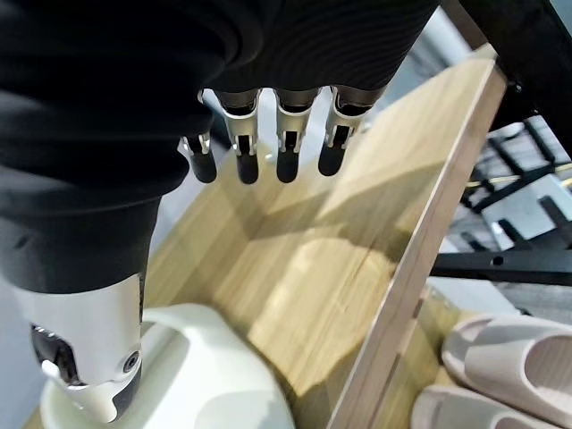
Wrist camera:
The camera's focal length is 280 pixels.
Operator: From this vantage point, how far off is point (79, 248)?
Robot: about 0.057 meters
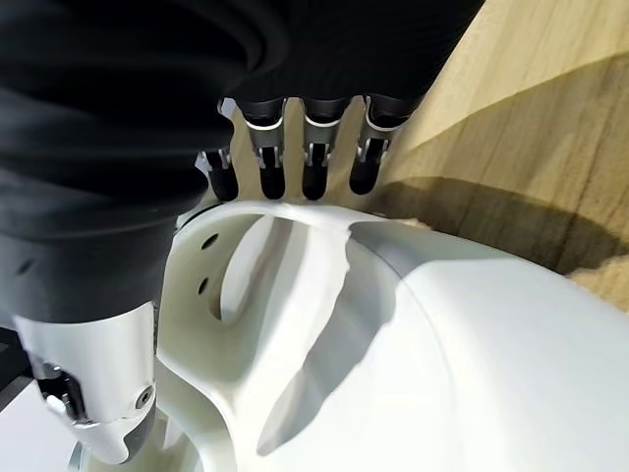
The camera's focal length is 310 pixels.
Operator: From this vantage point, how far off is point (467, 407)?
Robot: about 0.084 meters
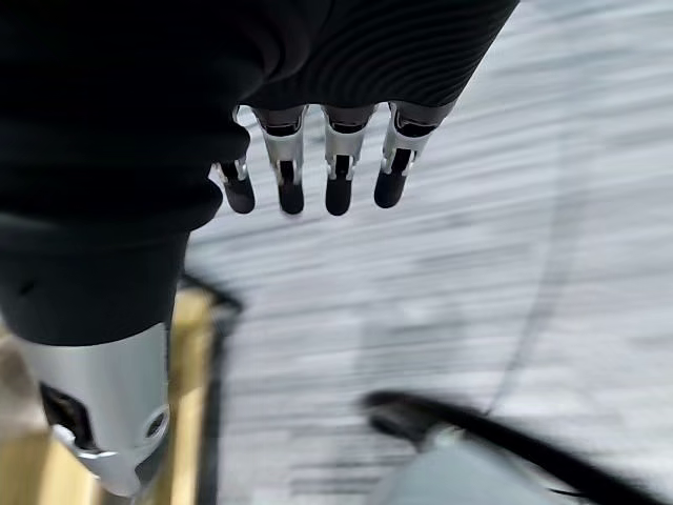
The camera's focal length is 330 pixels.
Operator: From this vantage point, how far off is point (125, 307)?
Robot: about 0.063 meters
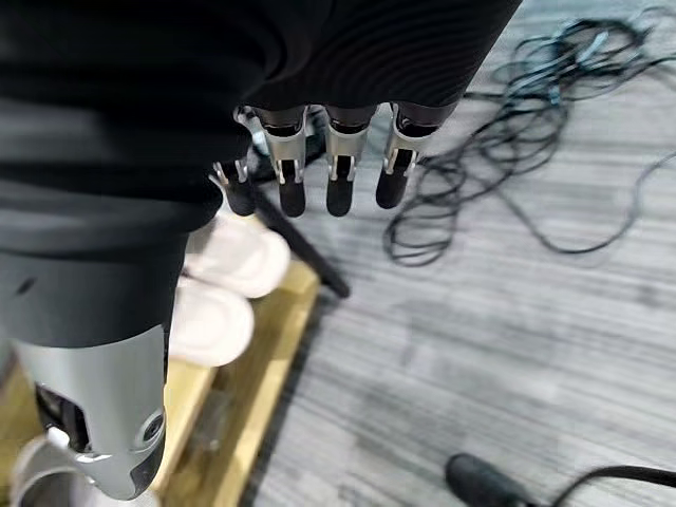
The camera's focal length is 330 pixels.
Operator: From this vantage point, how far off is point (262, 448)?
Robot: about 0.736 meters
